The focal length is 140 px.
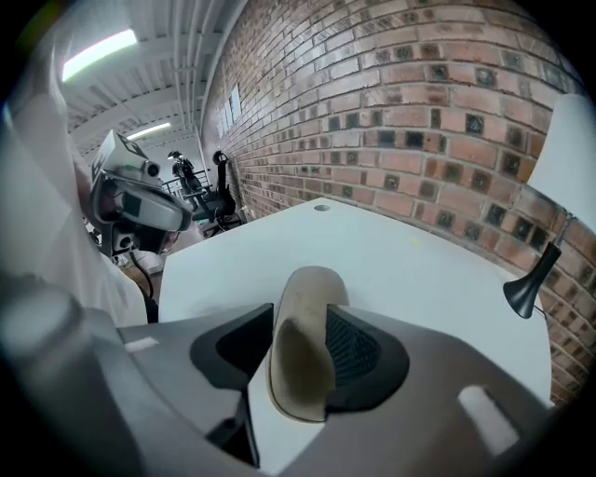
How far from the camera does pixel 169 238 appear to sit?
138 mm

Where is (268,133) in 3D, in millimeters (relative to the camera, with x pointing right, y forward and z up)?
(-189, 741, 634)

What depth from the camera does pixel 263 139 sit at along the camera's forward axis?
81.8cm

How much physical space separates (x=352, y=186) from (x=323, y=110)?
310 mm

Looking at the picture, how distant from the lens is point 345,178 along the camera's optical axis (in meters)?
0.473

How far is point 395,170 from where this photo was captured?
1.074 feet

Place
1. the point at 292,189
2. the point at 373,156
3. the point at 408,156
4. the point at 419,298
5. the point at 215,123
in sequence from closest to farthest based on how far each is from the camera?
the point at 419,298
the point at 408,156
the point at 373,156
the point at 292,189
the point at 215,123

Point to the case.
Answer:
(303, 317)

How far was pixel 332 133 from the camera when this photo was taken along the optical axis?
431 millimetres

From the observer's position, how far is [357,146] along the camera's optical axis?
0.386 m

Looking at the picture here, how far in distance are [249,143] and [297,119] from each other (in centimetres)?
69.4

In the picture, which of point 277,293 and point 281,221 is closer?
point 277,293

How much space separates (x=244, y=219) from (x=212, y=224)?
1.858ft

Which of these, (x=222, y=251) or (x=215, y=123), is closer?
(x=222, y=251)

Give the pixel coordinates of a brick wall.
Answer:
(420, 102)

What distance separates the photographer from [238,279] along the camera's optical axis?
244mm

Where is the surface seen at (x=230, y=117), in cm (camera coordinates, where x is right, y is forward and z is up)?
(-74.9, 116.4, 129.2)

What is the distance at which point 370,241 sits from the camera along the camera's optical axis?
31.0 centimetres

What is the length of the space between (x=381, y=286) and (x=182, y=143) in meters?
5.943
